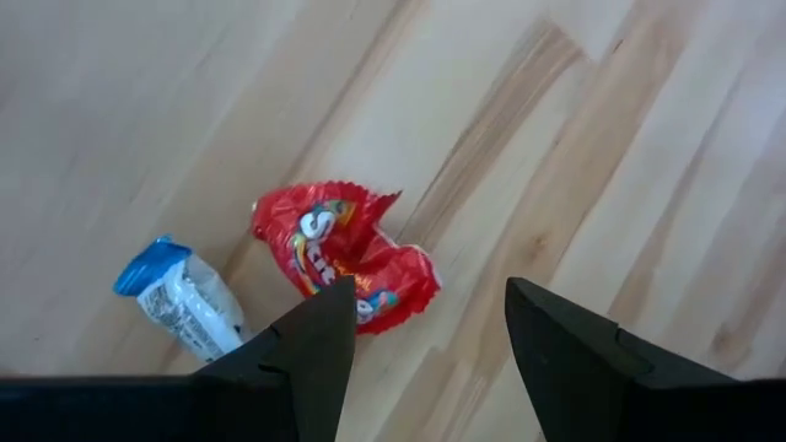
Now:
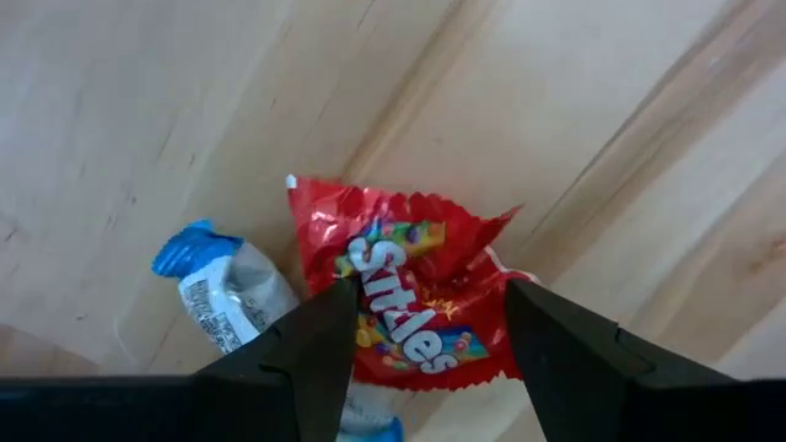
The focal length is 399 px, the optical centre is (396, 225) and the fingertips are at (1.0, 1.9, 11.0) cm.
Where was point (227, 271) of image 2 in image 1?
[183, 271]
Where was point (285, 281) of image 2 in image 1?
[223, 281]
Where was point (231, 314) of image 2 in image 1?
[189, 301]
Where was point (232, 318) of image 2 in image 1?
[190, 303]
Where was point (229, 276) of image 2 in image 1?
[184, 274]
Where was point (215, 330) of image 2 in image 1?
[174, 320]
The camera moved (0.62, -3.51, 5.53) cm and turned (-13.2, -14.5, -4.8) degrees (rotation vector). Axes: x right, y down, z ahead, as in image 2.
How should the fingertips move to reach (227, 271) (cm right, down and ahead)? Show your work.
In image 1: (183, 271)
Lens distortion: small
Without the rotation = (183, 271) rotated by (13.2, 14.5, 4.8) degrees = (300, 166)
Disparity in y = 166 − 271 = -105 px
Pixels from centre = 166 − 225 = -59 px
Depth = (focal length × move down − pixels from centre × move ahead) ÷ disparity = (399 × (-3.51) − (-59) × 5.53) ÷ (-105) = (-1400.49 − (-326.27)) ÷ (-105) = -1074.22 ÷ (-105) = 10.2 cm
Right of the camera = (x − centre x) × depth ÷ focal length = (227 − 396) × 10.2 ÷ 399 = -4.3 cm
Down from the camera = (y − centre y) × depth ÷ focal length = (271 − 225) × 10.2 ÷ 399 = 1.2 cm
Offset = (right, down, depth) − fingertips = (-4.3, 1.2, 10.2) − (1.0, 1.9, 11.0) = (-5.3, -0.7, -0.8) cm
Between the fingers? no
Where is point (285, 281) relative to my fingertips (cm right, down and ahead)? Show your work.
In image 1: (223, 281)
Lens distortion: small
Without the rotation = (223, 281) rotated by (13.2, 14.5, 4.8) degrees = (334, 178)
Disparity in y = 178 − 281 = -103 px
Pixels from centre = 178 − 225 = -47 px
Depth = (focal length × move down − pixels from centre × move ahead) ÷ disparity = (399 × (-3.51) − (-47) × 5.53) ÷ (-103) = (-1400.49 − (-259.91)) ÷ (-103) = -1140.58 ÷ (-103) = 11.1 cm
Right of the camera = (x − centre x) × depth ÷ focal length = (285 − 396) × 11.1 ÷ 399 = -3.1 cm
Down from the camera = (y − centre y) × depth ÷ focal length = (281 − 225) × 11.1 ÷ 399 = 1.6 cm
Offset = (right, down, depth) − fingertips = (-3.1, 1.6, 11.1) − (1.0, 1.9, 11.0) = (-4.1, -0.3, 0.1) cm
Between the fingers? maybe
